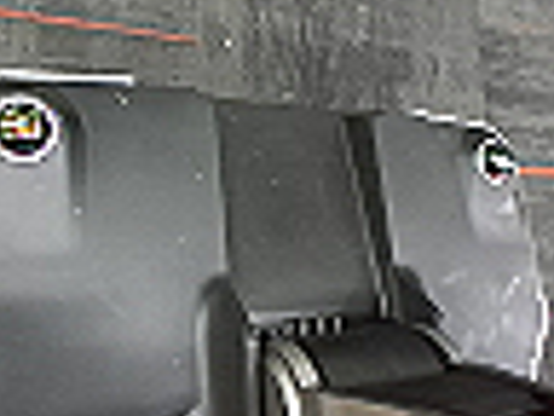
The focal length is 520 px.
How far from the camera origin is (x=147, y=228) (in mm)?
468

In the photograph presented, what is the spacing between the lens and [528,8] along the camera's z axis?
1.141 meters

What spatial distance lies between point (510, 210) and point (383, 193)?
19.6 cm

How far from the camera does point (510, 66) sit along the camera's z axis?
1.096 meters

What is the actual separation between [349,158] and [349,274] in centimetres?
13.6

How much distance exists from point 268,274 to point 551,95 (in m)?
0.926

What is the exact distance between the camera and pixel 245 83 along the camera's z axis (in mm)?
817

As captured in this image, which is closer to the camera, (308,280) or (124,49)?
(308,280)

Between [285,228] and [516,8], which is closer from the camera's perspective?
[285,228]

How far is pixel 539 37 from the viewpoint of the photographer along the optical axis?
3.775 ft

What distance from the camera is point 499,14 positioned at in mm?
1098

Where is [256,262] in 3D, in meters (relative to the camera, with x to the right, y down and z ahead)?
(-0.020, 0.055, 0.518)

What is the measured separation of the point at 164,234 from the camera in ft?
1.555

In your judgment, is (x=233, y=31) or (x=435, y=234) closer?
(x=435, y=234)

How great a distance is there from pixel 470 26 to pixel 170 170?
819mm

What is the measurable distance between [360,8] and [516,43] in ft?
1.290

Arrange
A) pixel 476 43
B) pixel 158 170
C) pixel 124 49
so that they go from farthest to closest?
pixel 476 43 > pixel 124 49 > pixel 158 170

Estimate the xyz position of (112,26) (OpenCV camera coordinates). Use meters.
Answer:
(-0.232, -0.256, 0.725)

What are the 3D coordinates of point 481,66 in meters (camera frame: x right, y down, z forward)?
(0.412, -0.285, 1.055)

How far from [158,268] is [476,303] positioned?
37.1 cm

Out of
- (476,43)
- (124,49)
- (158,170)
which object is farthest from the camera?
(476,43)

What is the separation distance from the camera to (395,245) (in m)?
0.575

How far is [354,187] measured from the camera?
59.9 cm
